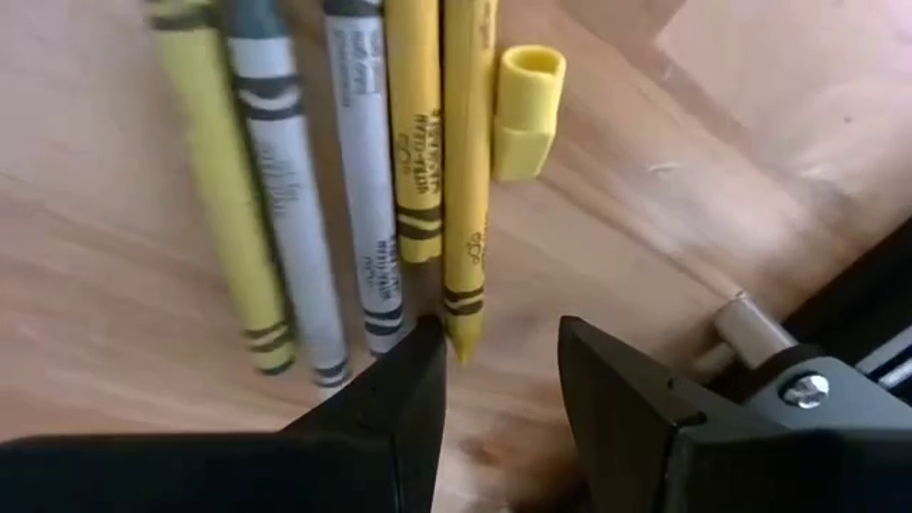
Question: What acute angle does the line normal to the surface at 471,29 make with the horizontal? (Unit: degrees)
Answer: 76

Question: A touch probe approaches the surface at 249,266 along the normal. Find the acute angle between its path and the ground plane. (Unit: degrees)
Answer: 80

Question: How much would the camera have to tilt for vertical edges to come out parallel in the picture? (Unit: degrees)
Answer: 56

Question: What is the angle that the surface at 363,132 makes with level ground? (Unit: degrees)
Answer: 12

